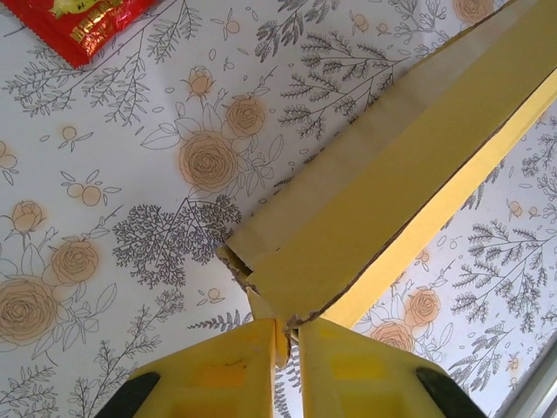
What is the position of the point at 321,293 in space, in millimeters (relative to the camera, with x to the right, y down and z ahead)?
(11, 23, 92)

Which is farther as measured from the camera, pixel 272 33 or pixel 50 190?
pixel 272 33

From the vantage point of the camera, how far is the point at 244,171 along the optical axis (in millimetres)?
239

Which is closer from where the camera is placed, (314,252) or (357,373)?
(357,373)

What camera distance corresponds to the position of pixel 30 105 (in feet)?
0.694

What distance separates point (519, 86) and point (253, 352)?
127 millimetres

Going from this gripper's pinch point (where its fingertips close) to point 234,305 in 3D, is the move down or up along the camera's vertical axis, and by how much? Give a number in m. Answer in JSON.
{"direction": "down", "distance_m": 0.032}

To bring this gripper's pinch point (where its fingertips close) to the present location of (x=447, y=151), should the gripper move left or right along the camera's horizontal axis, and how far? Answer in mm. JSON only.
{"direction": "right", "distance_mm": 55}

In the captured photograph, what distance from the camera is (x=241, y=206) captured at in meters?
0.238

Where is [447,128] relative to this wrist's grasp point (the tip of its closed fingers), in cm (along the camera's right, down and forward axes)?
(5.7, -6.3, 2.6)

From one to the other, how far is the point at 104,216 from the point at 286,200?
119 mm

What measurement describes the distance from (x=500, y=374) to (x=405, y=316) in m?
0.104

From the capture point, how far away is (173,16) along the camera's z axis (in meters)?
0.232

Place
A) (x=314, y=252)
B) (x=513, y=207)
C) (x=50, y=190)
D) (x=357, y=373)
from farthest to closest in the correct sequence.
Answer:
1. (x=513, y=207)
2. (x=50, y=190)
3. (x=314, y=252)
4. (x=357, y=373)

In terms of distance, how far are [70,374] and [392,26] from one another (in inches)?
13.37

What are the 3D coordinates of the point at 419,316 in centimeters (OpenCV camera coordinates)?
(10.8, 8.4, 26.5)

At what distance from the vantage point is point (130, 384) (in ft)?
0.199

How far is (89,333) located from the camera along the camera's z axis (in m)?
0.214

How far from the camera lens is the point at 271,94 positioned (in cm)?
24.5

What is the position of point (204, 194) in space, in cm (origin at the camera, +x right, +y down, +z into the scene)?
(-5.3, -1.0, 23.3)

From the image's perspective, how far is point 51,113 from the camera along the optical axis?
0.214 m

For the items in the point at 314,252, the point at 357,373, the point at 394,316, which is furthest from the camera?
the point at 394,316

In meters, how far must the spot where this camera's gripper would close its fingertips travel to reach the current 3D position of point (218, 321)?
0.152

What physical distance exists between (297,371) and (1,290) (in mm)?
198

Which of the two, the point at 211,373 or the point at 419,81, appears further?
the point at 419,81

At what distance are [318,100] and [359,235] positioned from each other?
0.175 metres

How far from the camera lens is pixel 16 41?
0.211m
